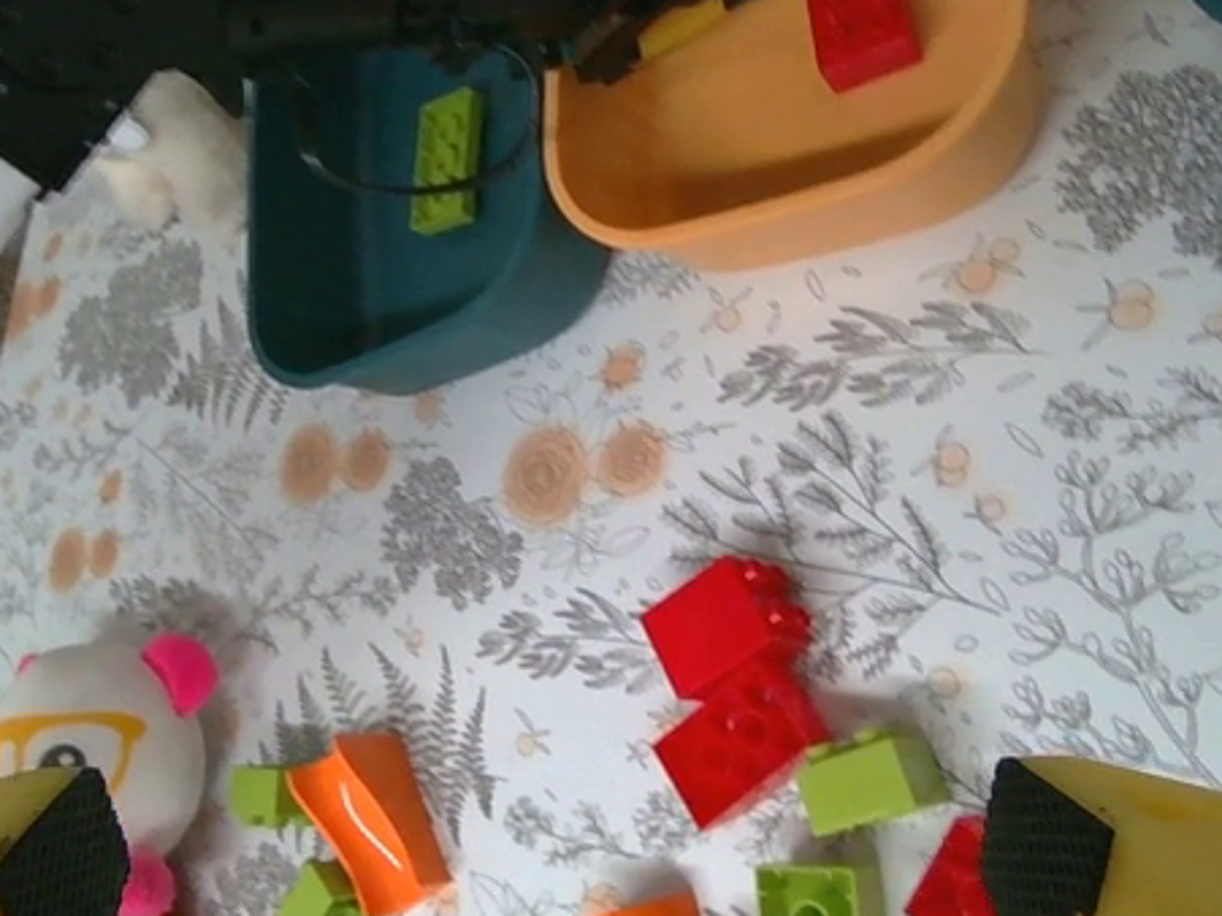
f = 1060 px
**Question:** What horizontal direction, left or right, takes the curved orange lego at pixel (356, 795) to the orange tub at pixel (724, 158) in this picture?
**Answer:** right

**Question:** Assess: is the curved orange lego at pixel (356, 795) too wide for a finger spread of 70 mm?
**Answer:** No.

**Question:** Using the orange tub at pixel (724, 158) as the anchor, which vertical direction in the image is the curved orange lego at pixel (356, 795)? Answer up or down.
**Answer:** down

